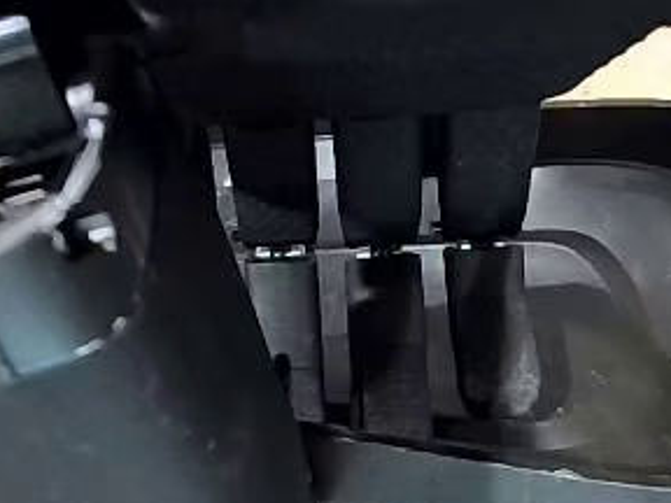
1. How much extra depth does the point at (343, 136) have over the point at (115, 492)? Use cm. Tell me briefly.
About 5.4 cm.
2. How much extra depth does the point at (485, 187) have over the point at (187, 143)? Use cm. Tell me briefly.
About 4.7 cm.
3. How much extra depth does the point at (443, 231) have over the point at (585, 485)? Use cm. Tell me briefly.
About 4.1 cm.
4. What's the range from the camera to the point at (136, 457)? Use cm. Tell me briefly.
Estimated at 5.7 cm.
5. Tell me the distance between the point at (443, 231) and the point at (136, 457). Use cm. Answer in a sentence.
That's roughly 7.9 cm.
